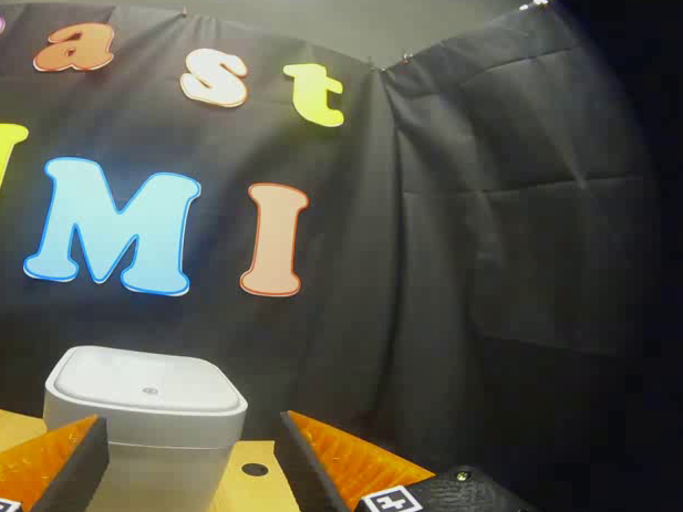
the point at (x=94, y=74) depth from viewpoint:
617 millimeters
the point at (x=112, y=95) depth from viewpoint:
644 millimeters
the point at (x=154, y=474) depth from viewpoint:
233 millimeters
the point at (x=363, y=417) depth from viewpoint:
944 millimeters
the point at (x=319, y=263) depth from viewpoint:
935 millimeters
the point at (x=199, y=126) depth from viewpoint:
771 millimeters
